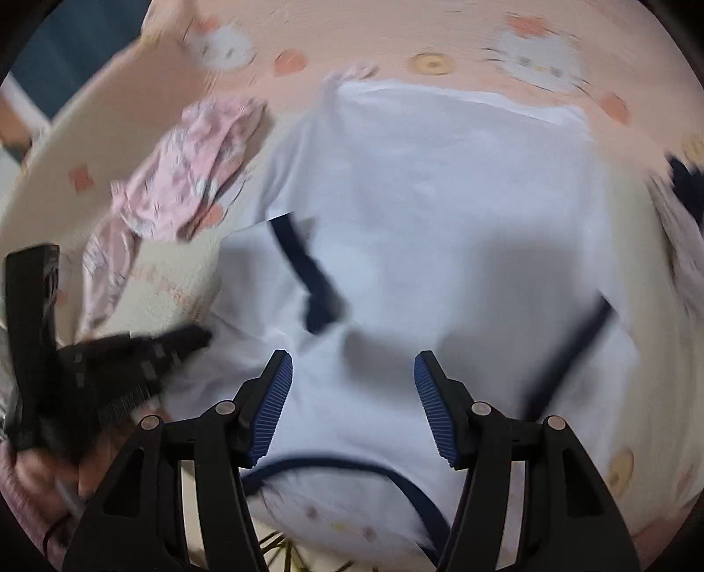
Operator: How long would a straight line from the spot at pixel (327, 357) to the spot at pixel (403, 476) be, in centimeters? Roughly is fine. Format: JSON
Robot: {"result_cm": 10}
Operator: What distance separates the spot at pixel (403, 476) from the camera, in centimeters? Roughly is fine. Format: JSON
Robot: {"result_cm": 14}
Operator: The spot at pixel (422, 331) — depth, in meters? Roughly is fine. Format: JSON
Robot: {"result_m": 0.18}
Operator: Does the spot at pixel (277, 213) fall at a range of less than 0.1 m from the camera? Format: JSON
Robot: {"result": false}
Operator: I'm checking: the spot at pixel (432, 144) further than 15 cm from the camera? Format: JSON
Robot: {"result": true}
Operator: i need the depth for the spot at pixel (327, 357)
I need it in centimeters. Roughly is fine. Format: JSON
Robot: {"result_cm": 18}
